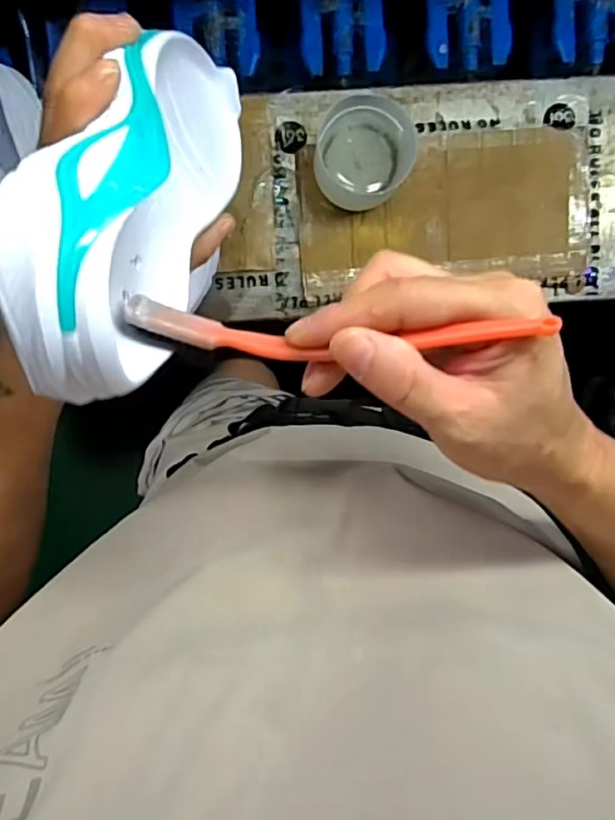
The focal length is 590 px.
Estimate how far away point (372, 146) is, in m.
0.54
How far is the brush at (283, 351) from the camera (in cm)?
23.2
